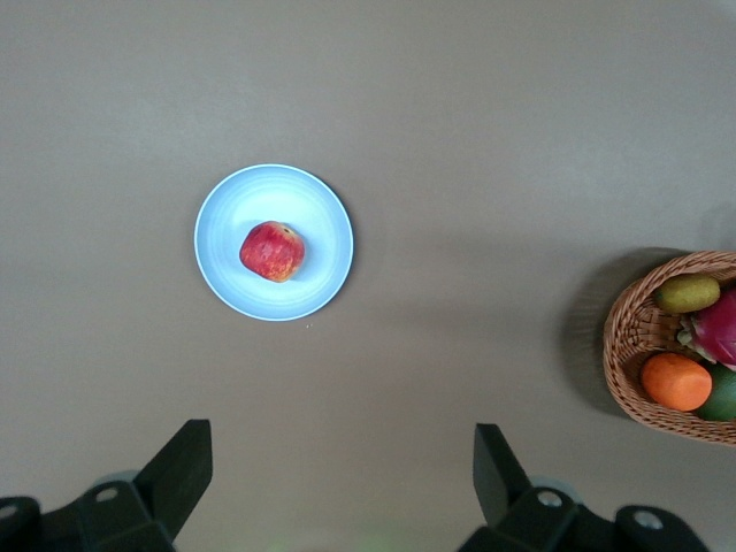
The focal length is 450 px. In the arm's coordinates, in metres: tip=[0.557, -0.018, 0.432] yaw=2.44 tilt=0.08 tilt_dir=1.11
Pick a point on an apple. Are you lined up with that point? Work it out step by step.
Apple: at (271, 250)
Going straight down, the gripper lands at: (357, 272)
Gap right in the picture ≈ -0.095 m
Gap up in the picture ≈ 0.040 m
Picture right, in the arm's axes = (cos(yaw), sin(yaw)) = (cos(2.44), sin(2.44)) = (-0.764, 0.645)
Picture up, in the arm's axes = (-sin(yaw), cos(yaw)) = (-0.645, -0.764)
Move = gap right * picture right + gap up * picture up = -0.095 * (-0.764, 0.645) + 0.040 * (-0.645, -0.764) = (0.047, -0.092) m
Target = tip + move = (0.557, -0.018) + (0.047, -0.092) = (0.604, -0.110) m
Length of the move = sqrt(0.047^2 + (-0.092)^2) = 0.103 m
Lined up (within 0.02 m)? 0.103 >= 0.02, so no
